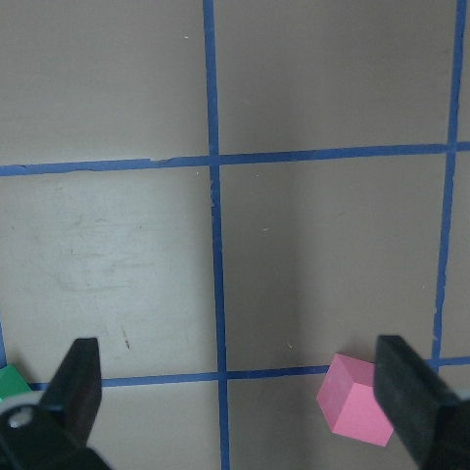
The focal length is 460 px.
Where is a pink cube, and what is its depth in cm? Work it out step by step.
Location: (353, 413)
Endpoints: (348, 436), (369, 362)
Apparent span = sqrt((369 - 348)^2 + (436 - 362)^2) = 77 px
Real span: about 8.0 cm
Depth = focal length * real span / apparent span = 460 * 8.0 / 77 = 47.8 cm
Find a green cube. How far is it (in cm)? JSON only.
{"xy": [5, 384], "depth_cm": 47.5}
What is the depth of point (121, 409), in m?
0.517
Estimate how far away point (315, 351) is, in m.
0.507
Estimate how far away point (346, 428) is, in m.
0.462
